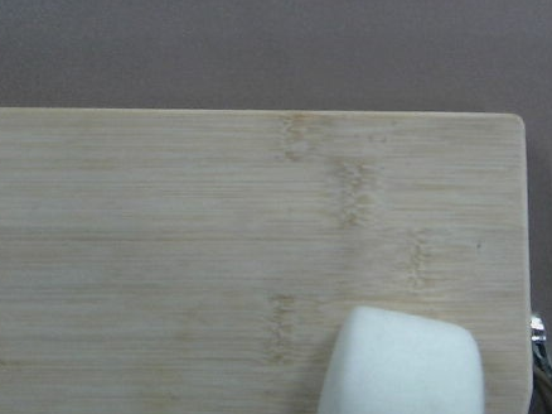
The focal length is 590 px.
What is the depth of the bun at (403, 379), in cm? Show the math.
Physical span ≈ 3.8 cm
Opposite edges: (324, 379), (483, 379)
Span in pixels = 483 − 324 = 159 px
Distance = focal length × physical span / span in pixels = 590 × 3.8 / 159 = 14.1 cm
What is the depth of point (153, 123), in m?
0.171
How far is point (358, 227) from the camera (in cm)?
16.8
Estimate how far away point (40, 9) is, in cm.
19.1
